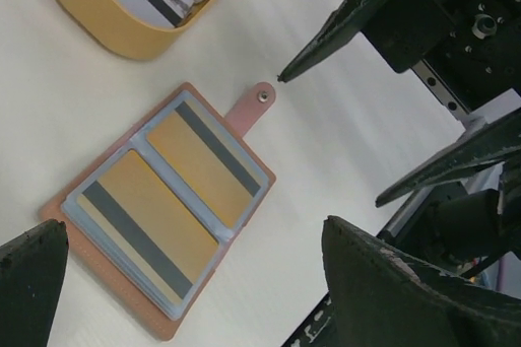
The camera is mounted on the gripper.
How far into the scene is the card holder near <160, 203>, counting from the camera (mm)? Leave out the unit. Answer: 273
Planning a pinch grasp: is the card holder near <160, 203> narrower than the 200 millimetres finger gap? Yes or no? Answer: Yes
